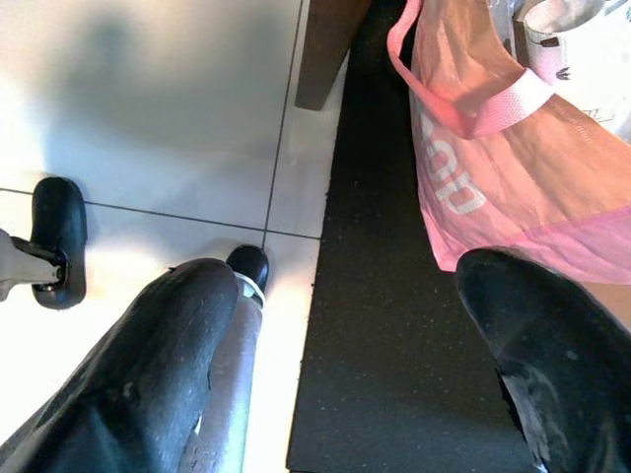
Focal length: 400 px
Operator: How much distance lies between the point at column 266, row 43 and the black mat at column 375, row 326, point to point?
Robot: Measured point to point, the point at column 266, row 43 and the black mat at column 375, row 326 are 19.3 in apart.
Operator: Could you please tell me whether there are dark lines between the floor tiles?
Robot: Yes, dark lines run between the floor tiles.
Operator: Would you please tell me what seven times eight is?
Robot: Seven times eight is fifty-six.
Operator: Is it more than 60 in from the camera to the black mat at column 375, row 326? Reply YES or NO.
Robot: NO
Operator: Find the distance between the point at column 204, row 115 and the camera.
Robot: The point at column 204, row 115 has a depth from the camera of 24.2 in.
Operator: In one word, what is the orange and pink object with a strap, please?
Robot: Bag
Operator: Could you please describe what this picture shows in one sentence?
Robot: Two dark gripper fingers reach over a black surface beside an orange and pink bag, with a pale tiled floor on the left.
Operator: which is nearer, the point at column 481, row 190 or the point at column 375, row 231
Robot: Of the point at column 375, row 231 and the point at column 481, row 190, the one nearer the lens is the point at column 481, row 190.
